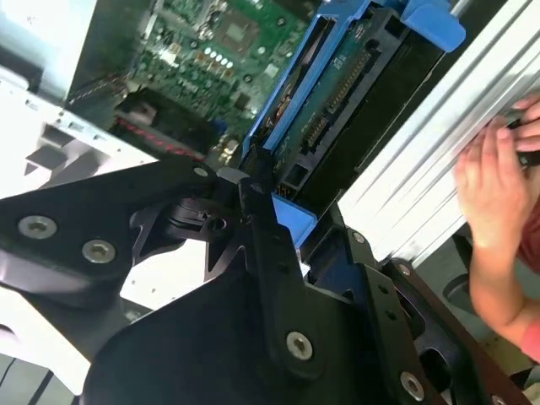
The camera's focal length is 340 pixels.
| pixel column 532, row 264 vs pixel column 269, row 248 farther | pixel column 532, row 264 |
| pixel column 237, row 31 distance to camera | 38.9 cm |
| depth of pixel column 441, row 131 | 46.6 cm |
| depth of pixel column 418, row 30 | 9.8 cm |
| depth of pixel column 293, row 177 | 12.8 cm |
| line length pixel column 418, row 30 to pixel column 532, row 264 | 79.2 cm |
